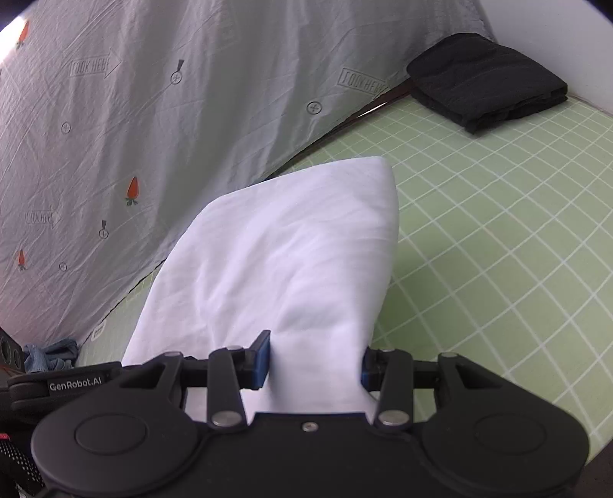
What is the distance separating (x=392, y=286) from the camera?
0.876ft

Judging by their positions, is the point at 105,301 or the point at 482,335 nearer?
the point at 482,335

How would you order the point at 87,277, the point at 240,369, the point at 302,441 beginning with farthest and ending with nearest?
the point at 87,277, the point at 240,369, the point at 302,441

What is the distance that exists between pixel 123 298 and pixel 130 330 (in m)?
0.184

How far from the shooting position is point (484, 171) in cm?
29.4

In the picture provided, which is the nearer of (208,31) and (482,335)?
(482,335)

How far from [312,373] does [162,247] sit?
0.640m

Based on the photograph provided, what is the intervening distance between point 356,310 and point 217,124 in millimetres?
531

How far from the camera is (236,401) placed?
6.2cm

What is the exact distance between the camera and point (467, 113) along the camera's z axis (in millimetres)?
336

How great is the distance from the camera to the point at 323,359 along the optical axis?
0.373 ft

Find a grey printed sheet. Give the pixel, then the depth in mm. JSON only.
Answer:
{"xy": [115, 134], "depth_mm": 454}

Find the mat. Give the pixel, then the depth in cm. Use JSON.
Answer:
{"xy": [498, 238], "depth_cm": 23.2}

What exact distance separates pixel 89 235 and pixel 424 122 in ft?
2.575

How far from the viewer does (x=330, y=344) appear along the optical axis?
11.7cm

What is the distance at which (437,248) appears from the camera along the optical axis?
26.5 centimetres

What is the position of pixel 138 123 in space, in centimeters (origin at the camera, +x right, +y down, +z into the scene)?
(-35.9, -29.1, 45.9)

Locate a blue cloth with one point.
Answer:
[50,356]

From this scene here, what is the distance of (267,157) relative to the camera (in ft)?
1.819

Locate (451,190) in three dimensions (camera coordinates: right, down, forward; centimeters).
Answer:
(16.4, -8.8, 30.4)
